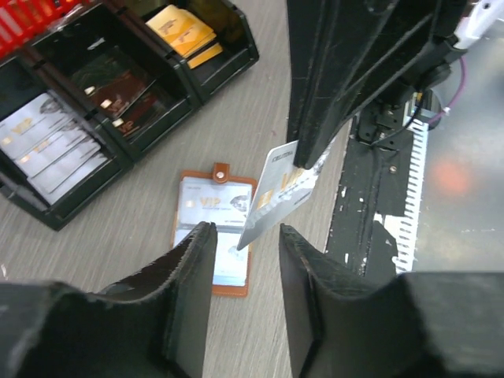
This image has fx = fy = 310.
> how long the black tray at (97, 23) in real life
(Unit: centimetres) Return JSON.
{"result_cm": 17.7}
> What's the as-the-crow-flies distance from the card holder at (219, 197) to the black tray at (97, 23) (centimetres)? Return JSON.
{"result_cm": 28.2}
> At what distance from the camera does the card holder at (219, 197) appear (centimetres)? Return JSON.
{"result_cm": 41.6}
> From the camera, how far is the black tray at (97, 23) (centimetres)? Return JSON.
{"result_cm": 40.6}
